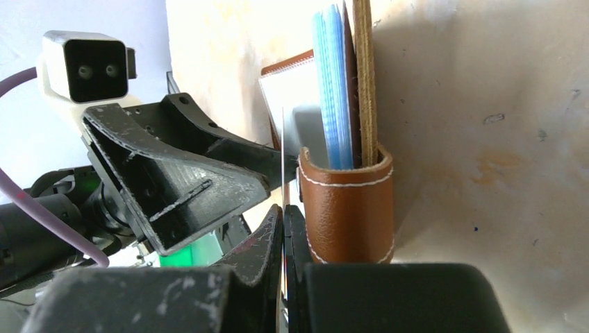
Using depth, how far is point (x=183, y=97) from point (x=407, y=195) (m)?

About 0.183 m apart.

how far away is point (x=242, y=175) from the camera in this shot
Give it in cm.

Somewhere near 15.8 cm.

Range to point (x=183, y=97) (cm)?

Around 23.1 cm.

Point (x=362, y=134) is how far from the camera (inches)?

That's 4.0 in.

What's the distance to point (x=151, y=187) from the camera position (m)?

Somewhere near 0.186 m.

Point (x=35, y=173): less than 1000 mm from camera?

yes

